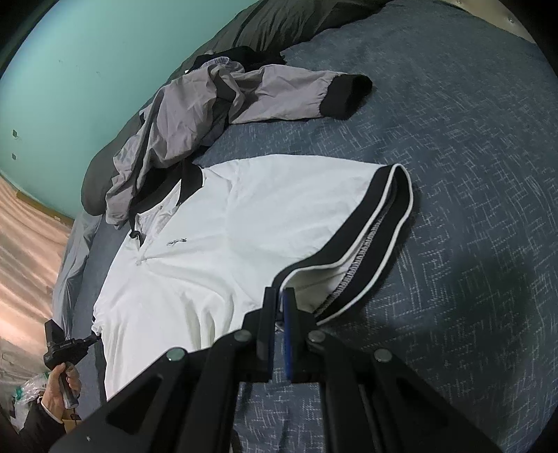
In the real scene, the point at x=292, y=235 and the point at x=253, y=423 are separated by one hundred seventy millimetres, point to point.
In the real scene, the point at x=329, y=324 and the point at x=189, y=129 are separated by four hundred seven millimetres, point to point.
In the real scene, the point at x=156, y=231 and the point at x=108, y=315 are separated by two hundred thirty-five millimetres, point to point.
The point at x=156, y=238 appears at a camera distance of three hundred twenty-three millimetres.
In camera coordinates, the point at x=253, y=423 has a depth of one hundred thirty-two millimetres.
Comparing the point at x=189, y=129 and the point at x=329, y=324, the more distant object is the point at x=189, y=129.
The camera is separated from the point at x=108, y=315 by three hundred thirty-five millimetres.
